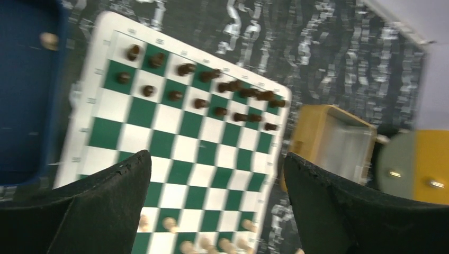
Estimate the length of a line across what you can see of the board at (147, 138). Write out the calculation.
Real size ≈ 33.8 cm
Opposite edges: (72, 119), (275, 172)
Size in pixels = √((275 - 72)² + (172 - 119)²) = 210 px
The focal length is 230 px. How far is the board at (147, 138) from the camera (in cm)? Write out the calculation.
Distance = focal length · real size / size in pixels = 230 · 33.8 / 210 = 37.0 cm
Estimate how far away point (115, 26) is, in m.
0.28
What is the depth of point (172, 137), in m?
0.33
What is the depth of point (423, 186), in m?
0.51
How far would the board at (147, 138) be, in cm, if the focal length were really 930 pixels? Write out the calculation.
Distance = focal length · real size / size in pixels = 930 · 33.8 / 210 = 149.7 cm
